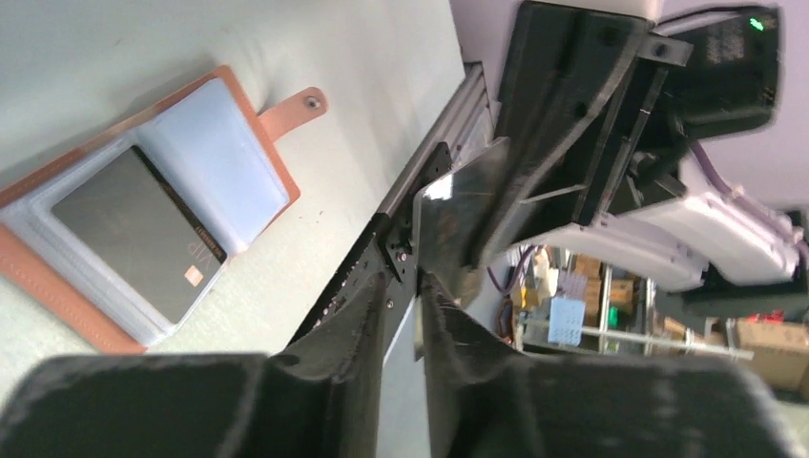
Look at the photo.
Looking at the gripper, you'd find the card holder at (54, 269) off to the left in this shot.
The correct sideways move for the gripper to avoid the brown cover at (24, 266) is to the right.
